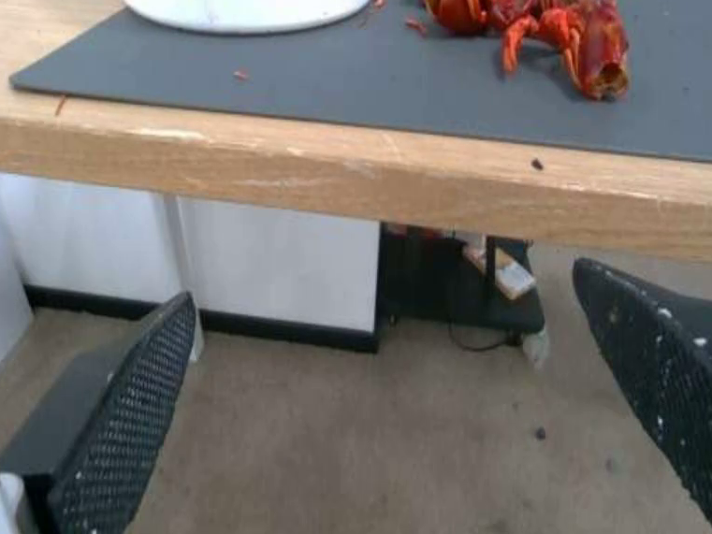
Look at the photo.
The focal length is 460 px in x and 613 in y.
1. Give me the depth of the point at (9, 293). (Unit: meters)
1.146 m
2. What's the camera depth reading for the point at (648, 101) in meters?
0.238 m
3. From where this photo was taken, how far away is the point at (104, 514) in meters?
0.077 m
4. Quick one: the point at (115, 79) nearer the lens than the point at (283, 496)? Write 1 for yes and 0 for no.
1
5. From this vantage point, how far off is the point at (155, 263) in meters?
1.134 m
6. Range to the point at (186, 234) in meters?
1.089 m
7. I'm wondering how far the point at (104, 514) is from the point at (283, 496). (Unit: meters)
0.921 m
